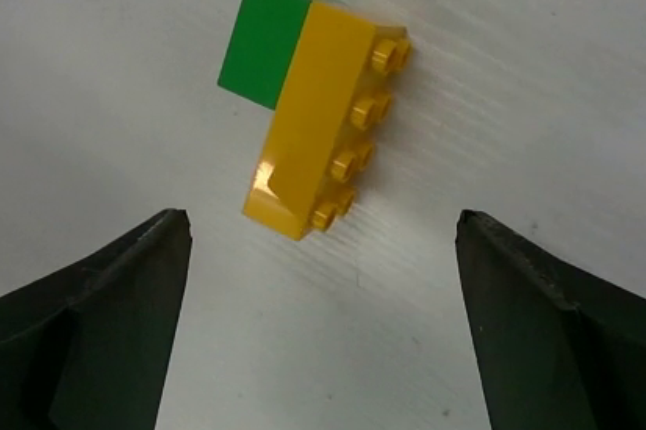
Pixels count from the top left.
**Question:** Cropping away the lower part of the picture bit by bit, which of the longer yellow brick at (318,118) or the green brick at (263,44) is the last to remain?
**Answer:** The green brick

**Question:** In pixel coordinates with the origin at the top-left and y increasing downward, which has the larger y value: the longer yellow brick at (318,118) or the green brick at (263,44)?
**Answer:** The longer yellow brick

